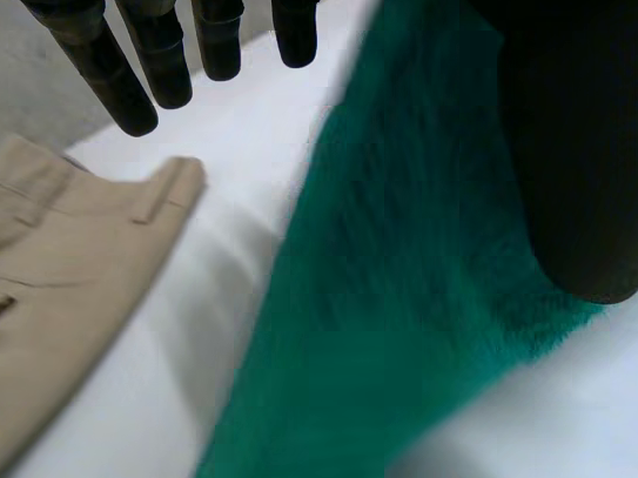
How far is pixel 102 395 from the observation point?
19.9 cm

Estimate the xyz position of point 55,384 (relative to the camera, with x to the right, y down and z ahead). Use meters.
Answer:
(-0.118, 0.065, 0.203)

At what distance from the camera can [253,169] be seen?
30.3 cm

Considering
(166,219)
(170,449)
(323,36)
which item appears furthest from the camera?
(323,36)

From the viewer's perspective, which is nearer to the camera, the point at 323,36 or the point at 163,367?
the point at 163,367

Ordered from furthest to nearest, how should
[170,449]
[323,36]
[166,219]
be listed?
[323,36], [166,219], [170,449]

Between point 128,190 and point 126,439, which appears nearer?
point 126,439

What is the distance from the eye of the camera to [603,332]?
145mm

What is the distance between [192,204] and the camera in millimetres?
288

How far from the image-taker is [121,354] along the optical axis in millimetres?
214

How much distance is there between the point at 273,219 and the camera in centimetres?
25.5

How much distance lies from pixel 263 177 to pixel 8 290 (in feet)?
0.553

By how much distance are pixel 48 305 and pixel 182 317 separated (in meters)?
0.089

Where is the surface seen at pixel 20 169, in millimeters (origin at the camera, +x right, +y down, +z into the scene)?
(-227, -53, 343)

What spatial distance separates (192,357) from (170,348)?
1.4cm

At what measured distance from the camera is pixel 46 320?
0.787 feet

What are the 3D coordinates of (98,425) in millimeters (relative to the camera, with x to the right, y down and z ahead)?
(-92, 77, 188)

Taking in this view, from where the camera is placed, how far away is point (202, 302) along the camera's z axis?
223 millimetres

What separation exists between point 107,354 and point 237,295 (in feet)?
0.225

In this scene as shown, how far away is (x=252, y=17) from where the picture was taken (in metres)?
0.602

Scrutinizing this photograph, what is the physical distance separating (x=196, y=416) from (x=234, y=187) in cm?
15.6

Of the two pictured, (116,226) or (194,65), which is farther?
(194,65)

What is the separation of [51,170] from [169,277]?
0.184m
